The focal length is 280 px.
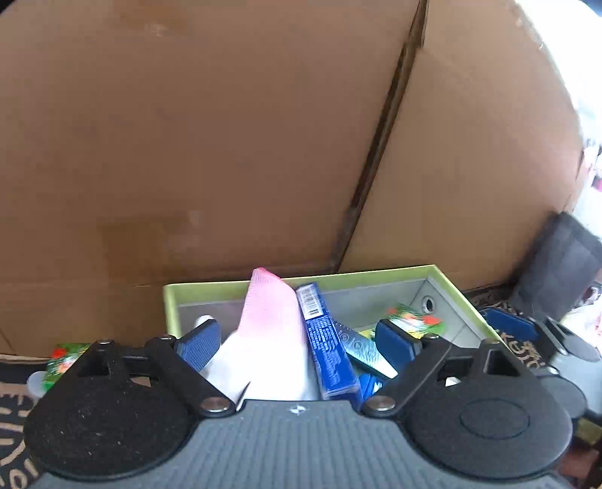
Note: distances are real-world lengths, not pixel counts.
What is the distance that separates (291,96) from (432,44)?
0.14 m

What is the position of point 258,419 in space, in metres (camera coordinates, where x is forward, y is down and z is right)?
(0.056, 0.038, -0.009)

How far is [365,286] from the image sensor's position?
0.910ft

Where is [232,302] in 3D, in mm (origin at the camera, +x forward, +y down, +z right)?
(212, 37, -51)

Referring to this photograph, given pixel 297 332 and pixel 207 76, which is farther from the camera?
pixel 297 332

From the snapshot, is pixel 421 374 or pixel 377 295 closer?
pixel 421 374

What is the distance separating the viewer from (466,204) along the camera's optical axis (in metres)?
0.30

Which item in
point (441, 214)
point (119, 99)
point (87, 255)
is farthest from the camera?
point (441, 214)

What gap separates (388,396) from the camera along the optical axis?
63 millimetres

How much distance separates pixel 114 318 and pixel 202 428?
0.21 meters

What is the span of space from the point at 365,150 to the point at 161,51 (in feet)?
0.57

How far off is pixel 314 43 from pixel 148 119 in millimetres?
121

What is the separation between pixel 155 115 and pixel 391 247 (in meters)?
0.26

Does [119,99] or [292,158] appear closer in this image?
[119,99]

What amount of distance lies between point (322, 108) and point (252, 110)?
2.06 inches

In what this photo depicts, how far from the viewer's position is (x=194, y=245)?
0.21m

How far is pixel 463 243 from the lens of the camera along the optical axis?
352 mm

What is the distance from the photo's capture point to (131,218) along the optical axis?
0.562ft

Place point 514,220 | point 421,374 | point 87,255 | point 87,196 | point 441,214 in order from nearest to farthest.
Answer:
point 421,374 → point 87,196 → point 87,255 → point 441,214 → point 514,220

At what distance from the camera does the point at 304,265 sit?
10.48 inches

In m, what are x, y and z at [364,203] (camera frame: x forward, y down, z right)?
(0.245, -0.047, 0.060)

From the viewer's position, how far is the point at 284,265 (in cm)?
25.6

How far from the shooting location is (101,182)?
148mm
